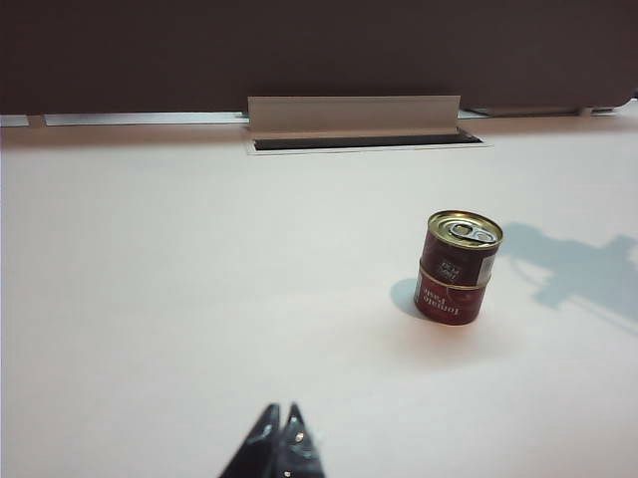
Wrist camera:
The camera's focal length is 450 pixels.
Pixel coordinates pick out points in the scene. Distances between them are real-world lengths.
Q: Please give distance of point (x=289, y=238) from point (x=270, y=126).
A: Roughly 14.0 inches in a straight line.
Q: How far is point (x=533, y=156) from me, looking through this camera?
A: Approximately 28.0 inches.
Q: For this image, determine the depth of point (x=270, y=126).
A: Its depth is about 29.8 inches.
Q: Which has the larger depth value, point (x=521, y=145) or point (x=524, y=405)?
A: Looks like point (x=521, y=145).
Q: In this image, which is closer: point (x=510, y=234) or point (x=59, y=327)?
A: The closer one is point (x=59, y=327).
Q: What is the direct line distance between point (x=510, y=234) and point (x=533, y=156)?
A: Just about 11.2 inches.
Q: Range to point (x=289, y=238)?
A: Roughly 18.1 inches.
